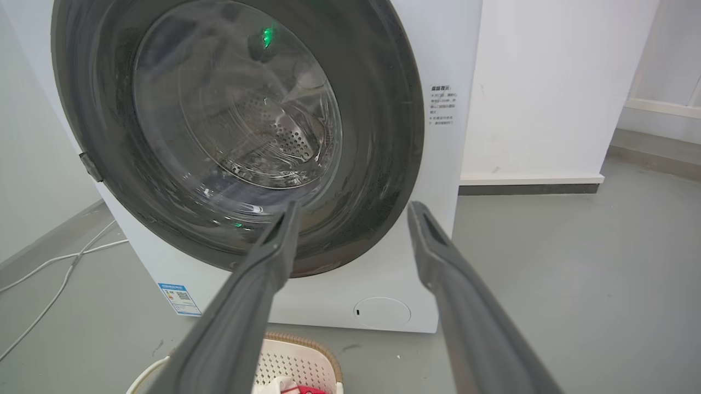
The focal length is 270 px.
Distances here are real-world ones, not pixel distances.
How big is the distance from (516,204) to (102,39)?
1.131 metres

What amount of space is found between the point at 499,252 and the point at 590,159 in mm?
501

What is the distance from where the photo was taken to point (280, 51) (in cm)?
34.7

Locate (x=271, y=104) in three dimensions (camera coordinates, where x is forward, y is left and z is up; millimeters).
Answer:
(407, 116, 136)

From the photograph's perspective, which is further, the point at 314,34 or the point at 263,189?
the point at 263,189

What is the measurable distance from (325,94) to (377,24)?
117 millimetres

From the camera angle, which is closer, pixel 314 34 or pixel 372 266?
pixel 314 34

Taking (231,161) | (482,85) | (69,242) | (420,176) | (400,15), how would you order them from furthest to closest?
1. (69,242)
2. (482,85)
3. (231,161)
4. (420,176)
5. (400,15)

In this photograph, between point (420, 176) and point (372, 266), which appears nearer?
point (420, 176)

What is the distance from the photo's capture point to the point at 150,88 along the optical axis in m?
0.384

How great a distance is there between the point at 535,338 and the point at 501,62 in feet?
2.427

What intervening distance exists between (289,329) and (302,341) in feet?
0.617

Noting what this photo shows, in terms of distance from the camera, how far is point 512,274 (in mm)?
698

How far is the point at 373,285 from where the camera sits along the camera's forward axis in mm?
514

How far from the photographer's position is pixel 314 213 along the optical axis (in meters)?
0.425

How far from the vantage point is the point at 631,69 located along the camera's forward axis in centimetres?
73.3

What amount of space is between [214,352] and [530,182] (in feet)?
3.760

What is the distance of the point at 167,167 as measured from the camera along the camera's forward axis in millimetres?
436

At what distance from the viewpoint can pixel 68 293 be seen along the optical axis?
807 millimetres

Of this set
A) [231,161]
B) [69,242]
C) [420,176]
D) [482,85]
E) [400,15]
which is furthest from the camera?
[69,242]

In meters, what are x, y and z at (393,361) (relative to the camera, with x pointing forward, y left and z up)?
(0.548, -0.092, -0.342)

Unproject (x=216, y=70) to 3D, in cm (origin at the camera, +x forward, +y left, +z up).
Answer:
(38.5, 19.0, 17.8)

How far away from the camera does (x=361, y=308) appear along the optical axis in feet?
1.819
